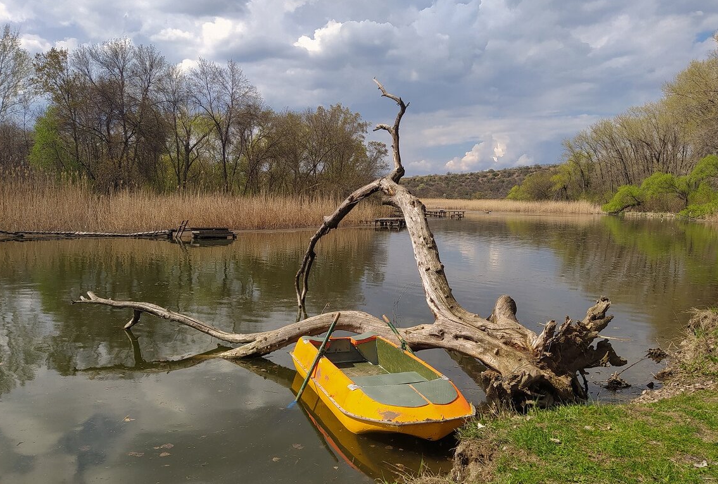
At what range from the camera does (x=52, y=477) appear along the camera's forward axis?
14.7ft

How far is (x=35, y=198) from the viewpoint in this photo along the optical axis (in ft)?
67.8

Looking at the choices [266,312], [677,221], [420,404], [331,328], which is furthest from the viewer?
[677,221]

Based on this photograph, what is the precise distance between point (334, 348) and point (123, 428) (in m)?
2.75

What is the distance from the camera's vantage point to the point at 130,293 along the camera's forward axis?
11546mm

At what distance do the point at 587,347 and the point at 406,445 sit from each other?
248cm

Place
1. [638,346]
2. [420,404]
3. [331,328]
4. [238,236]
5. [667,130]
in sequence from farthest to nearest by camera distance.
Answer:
1. [667,130]
2. [238,236]
3. [638,346]
4. [331,328]
5. [420,404]

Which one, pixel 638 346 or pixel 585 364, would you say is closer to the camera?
pixel 585 364

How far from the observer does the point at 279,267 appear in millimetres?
15793

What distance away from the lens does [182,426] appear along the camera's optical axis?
548 cm

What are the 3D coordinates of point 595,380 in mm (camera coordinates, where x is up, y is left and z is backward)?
(-1812, -3090, -6770)

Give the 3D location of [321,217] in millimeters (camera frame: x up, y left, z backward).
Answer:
(1442, 2203, -30213)

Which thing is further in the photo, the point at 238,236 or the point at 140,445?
the point at 238,236

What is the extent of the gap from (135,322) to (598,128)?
63.4 metres

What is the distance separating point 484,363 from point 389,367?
1283 millimetres

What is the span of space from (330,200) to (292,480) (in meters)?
28.0

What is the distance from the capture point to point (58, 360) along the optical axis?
7373mm

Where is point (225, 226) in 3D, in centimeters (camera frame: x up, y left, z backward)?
(76, 666, -2585)

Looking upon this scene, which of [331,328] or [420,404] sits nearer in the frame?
[420,404]

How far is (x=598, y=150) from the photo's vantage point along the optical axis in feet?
204

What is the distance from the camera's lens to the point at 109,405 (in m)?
5.97

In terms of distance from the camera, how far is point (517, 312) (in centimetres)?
1031

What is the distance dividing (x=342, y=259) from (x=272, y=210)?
33.6 feet
